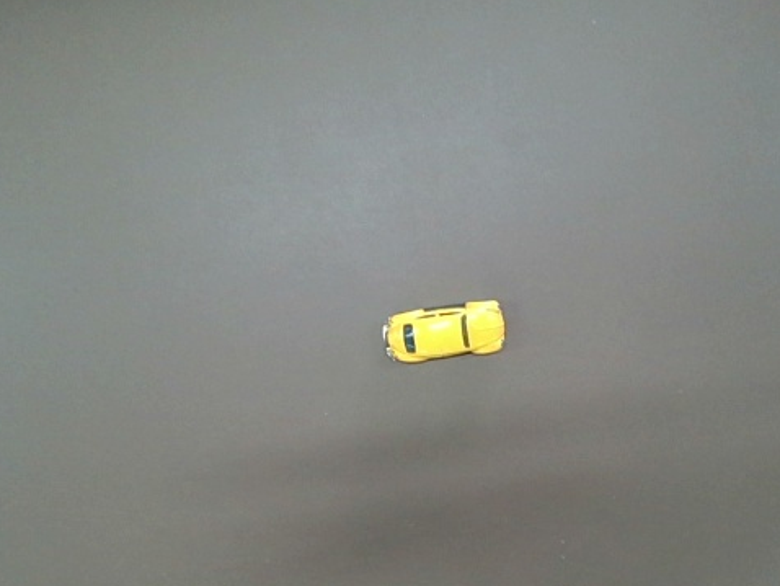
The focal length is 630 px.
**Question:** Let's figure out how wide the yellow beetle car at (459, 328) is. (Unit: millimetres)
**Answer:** 44 mm.

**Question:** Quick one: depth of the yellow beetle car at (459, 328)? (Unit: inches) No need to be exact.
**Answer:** 22 in.

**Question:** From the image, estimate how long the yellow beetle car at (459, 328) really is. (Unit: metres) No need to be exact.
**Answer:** 0.11 m.

